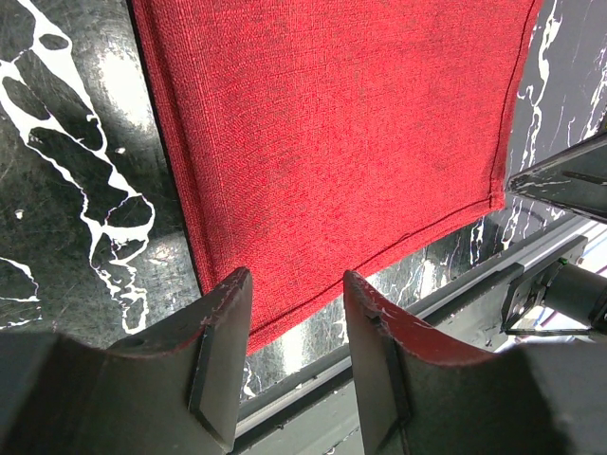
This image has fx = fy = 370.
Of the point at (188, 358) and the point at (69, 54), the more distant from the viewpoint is the point at (69, 54).
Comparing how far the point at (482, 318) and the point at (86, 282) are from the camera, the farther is the point at (482, 318).
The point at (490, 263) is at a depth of 38.1 centimeters.
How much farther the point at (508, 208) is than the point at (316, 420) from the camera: 6.8 centimeters.
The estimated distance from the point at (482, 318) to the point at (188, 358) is 40.9 centimeters.
